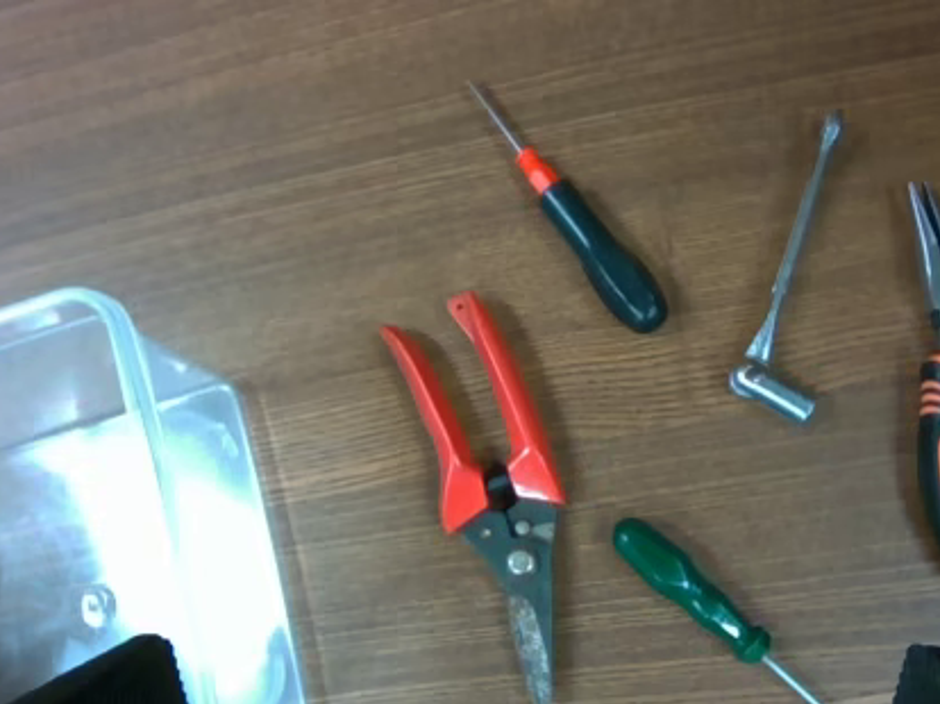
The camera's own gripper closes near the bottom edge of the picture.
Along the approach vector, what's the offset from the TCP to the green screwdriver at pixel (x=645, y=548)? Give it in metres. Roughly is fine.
approximately 0.17 metres
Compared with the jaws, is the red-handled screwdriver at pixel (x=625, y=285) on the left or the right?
right
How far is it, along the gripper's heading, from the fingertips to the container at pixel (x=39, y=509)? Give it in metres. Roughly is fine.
approximately 0.21 metres
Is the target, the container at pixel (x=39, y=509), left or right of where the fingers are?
left
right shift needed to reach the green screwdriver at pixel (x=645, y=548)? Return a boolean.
true
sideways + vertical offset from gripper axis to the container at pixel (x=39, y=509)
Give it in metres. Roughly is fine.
left: 0.23 metres, down: 0.11 metres
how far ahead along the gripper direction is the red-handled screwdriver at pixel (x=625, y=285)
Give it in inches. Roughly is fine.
approximately 9 inches
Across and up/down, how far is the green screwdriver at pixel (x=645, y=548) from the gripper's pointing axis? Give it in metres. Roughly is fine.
right: 0.04 metres, down: 0.10 metres
